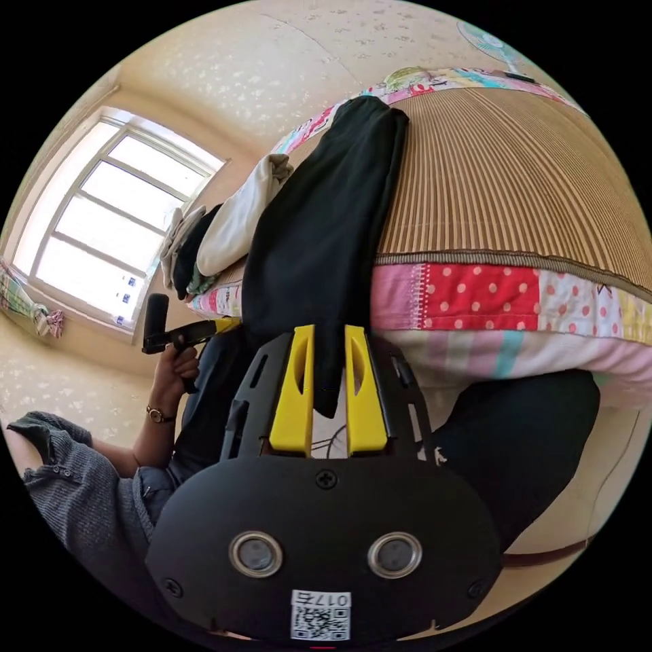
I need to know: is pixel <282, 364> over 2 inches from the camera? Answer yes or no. yes
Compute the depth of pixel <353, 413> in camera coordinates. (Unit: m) 0.069 metres
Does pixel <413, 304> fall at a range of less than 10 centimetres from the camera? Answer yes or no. no
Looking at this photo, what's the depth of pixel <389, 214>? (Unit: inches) 8.0 inches
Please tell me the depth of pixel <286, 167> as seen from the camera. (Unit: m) 0.458 metres
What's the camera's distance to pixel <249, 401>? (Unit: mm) 72 millimetres
